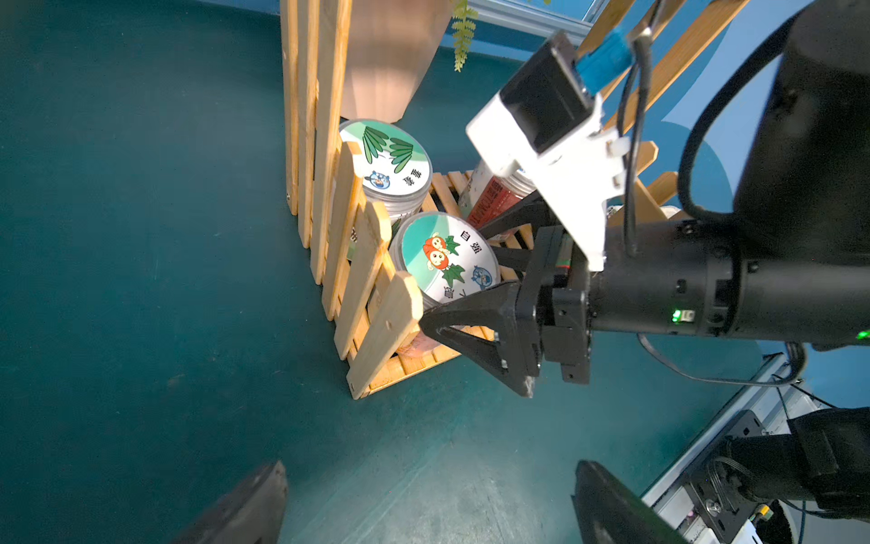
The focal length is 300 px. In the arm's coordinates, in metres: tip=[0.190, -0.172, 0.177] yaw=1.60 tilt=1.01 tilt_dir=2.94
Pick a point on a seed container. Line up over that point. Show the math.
Seed container: at (447, 256)
Where the gripper would land: (352, 472)
Offset right in the picture ≈ 0.035 m
Offset up in the picture ≈ 0.122 m
Picture right, in the arm's axes = (cos(yaw), sin(yaw)) = (cos(1.60), sin(1.60)) = (-0.029, 1.000)
Picture up, in the arm's axes = (-sin(yaw), cos(yaw)) = (-1.000, -0.029)
Move = offset right · picture right + offset up · picture up = 0.035 · (-0.029, 1.000) + 0.122 · (-1.000, -0.029) = (-0.123, 0.031) m
Goal = tip + move = (0.190, -0.172) + (-0.123, 0.031) = (0.067, -0.141) m
Length of the move = √((-0.123)² + 0.031²) = 0.127 m
Already lined up (within 0.02 m)? 0.127 ≥ 0.02, so no
